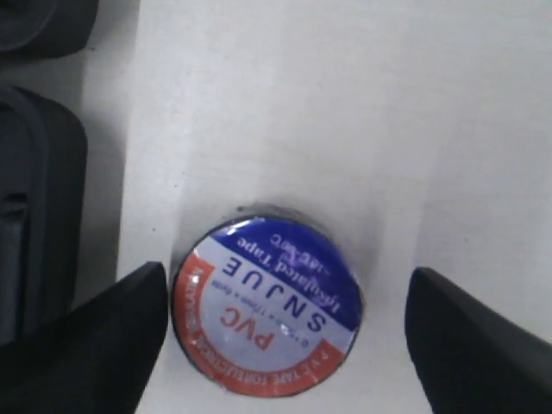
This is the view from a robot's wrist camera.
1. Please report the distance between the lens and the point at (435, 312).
about 100 millimeters
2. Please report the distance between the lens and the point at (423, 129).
about 125 millimeters
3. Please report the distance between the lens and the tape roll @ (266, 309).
about 117 millimeters
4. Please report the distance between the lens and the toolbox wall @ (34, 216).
about 106 millimeters
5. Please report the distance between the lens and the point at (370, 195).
about 127 millimeters
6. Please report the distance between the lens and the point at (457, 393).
about 90 millimeters
